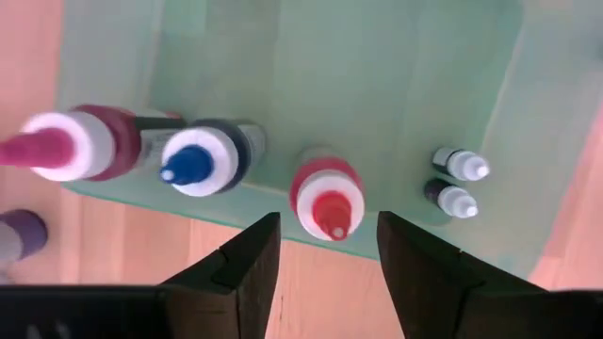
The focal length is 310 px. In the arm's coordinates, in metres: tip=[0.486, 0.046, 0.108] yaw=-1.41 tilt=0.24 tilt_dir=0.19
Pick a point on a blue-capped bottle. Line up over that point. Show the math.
Blue-capped bottle: at (196, 163)
Going straight down, the gripper lands at: (332, 225)
Offset right in the picture ≈ -0.048 m
Offset up in the picture ≈ 0.022 m
Picture right, in the arm's axes = (cos(yaw), sin(yaw)) = (cos(-1.41), sin(-1.41)) = (0.160, -0.987)
Picture up, in the arm's axes = (-sin(yaw), cos(yaw)) = (0.987, 0.160)
Move = offset right × picture right + offset up × picture up = -0.048 × (0.160, -0.987) + 0.022 × (0.987, 0.160) = (0.014, 0.051) m
Target = tip + move = (0.486, 0.046) + (0.014, 0.051) = (0.500, 0.097) m
Length of the move = √(0.014² + 0.051²) = 0.053 m
Lined up to begin with (within 0.02 m)? 0.053 ≥ 0.02, so no
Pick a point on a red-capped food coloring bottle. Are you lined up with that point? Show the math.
Red-capped food coloring bottle: at (327, 200)
Going straight down, the gripper lands at: (332, 225)
Offset right in the picture ≈ -0.001 m
Offset up in the picture ≈ 0.008 m
Picture right, in the arm's axes = (cos(yaw), sin(yaw)) = (cos(-1.41), sin(-1.41)) = (0.160, -0.987)
Picture up, in the arm's axes = (-sin(yaw), cos(yaw)) = (0.987, 0.160)
Move = offset right × picture right + offset up × picture up = -0.001 × (0.160, -0.987) + 0.008 × (0.987, 0.160) = (0.008, 0.002) m
Target = tip + move = (0.486, 0.046) + (0.008, 0.002) = (0.494, 0.048) m
Length of the move = √(0.008² + 0.002²) = 0.008 m
Lined up (within 0.02 m)? 0.008 < 0.02, so yes
